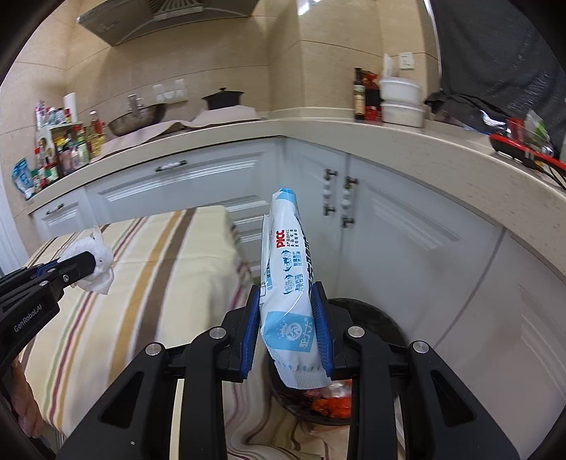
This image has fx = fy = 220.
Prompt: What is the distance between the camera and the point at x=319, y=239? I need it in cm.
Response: The point at x=319, y=239 sits about 67.5 cm away.

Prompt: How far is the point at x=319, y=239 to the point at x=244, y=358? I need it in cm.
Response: Around 62.0 cm.

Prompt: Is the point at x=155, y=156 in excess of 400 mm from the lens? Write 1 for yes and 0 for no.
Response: 1

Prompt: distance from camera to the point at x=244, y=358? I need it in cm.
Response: The camera is 6.8 cm from the point at x=244, y=358.

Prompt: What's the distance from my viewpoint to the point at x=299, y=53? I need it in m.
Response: Roughly 0.648 m from the viewpoint.

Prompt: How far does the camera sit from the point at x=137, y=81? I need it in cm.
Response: Depth: 77.7 cm.

